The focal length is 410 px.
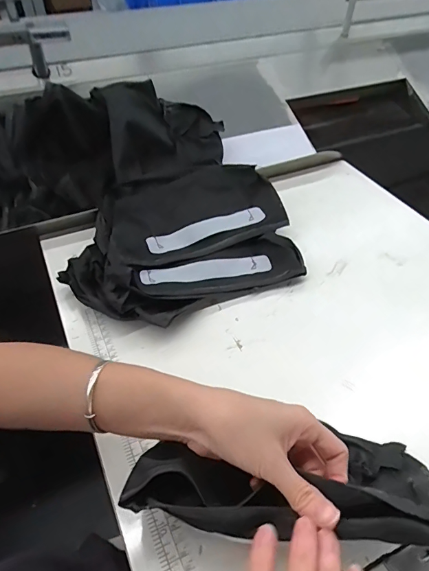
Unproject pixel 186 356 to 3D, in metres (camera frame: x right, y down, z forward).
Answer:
(-0.029, 0.075, 0.433)

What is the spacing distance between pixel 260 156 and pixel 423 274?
413 millimetres

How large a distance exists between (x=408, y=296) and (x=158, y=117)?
47.8 cm

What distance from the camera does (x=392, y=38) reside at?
3.586ft

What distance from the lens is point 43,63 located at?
0.804 m

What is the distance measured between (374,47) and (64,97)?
34.26 inches

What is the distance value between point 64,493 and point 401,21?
158.7 centimetres

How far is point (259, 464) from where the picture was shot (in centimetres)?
27.2

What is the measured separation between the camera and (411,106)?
3.466 ft

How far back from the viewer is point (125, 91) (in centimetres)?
64.2

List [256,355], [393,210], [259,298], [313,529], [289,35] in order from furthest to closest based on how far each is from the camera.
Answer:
[289,35], [393,210], [259,298], [256,355], [313,529]

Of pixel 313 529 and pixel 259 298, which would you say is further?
pixel 259 298

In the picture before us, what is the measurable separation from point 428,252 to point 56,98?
58.6cm

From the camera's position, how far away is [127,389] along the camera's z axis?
29.3 centimetres

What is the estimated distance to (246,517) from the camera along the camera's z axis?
0.267 m

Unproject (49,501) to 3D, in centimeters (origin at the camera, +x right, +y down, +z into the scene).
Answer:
(-42.5, 55.8, 106.1)

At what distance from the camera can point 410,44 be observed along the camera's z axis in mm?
1089

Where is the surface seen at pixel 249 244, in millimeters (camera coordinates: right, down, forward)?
(46, -53, 533)

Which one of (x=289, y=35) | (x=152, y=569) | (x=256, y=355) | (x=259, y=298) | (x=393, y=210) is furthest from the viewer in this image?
(x=289, y=35)

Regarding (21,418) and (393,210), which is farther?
(393,210)

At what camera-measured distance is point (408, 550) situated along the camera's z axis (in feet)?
1.023

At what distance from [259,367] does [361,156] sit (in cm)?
162.5

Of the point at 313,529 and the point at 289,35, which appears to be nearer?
the point at 313,529
